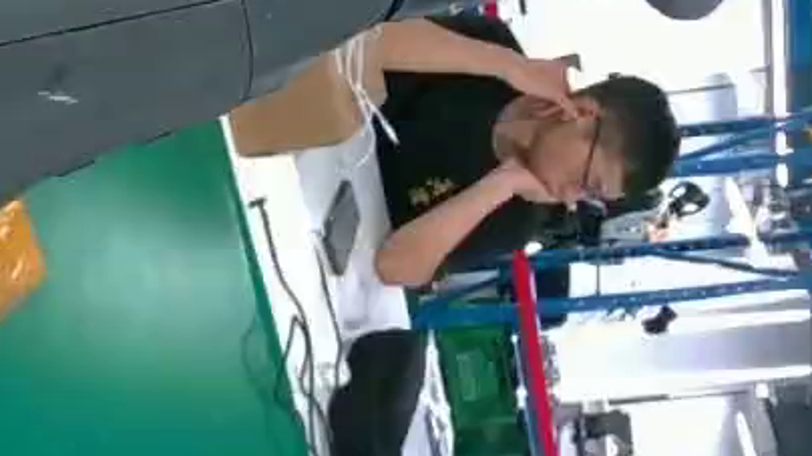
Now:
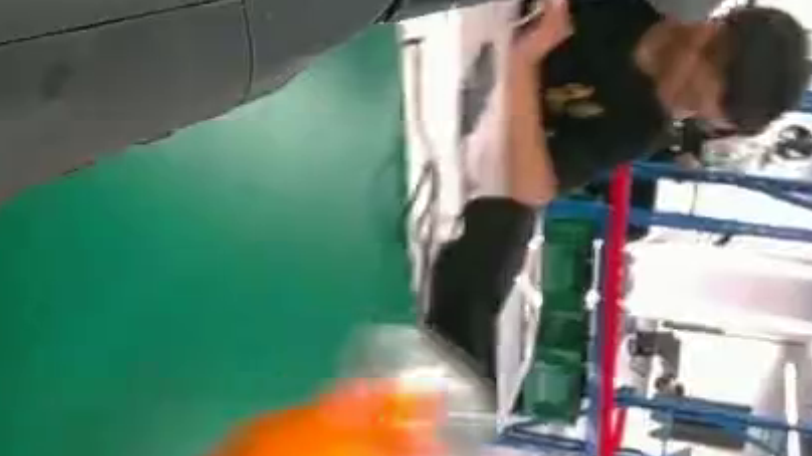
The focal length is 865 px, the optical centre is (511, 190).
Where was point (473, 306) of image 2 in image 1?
[373, 446]
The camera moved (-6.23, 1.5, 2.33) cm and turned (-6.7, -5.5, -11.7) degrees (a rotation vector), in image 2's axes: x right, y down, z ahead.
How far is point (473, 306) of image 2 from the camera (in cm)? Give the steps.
In image 1: (373, 446)
Lens distortion: small
Without the rotation = (373, 446) rotated by (6.7, 5.5, 11.7) degrees = (422, 314)
Disparity in x = 422 - 473 = -51 px
Pixels from centre = 422 - 511 = -89 px
Depth = (focal length · move right - pixels from centre · move ahead) / disparity = (865 · (-6.23) - (-89) · 2.33) / (-51) = (-5388.95 - (-207.37)) / (-51) = -5181.58 / (-51) = 101.6 cm
